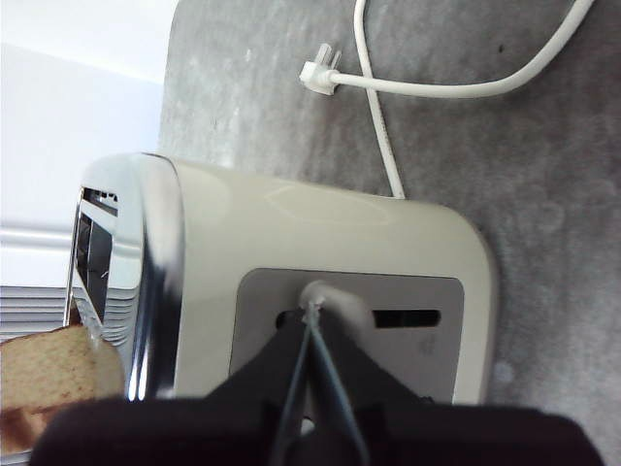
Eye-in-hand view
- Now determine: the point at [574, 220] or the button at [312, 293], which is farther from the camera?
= point at [574, 220]
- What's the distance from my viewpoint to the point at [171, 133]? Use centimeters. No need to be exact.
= 84
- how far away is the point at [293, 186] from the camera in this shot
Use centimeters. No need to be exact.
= 17
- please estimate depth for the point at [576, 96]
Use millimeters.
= 209
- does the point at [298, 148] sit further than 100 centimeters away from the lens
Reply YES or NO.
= NO
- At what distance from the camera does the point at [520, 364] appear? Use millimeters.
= 220
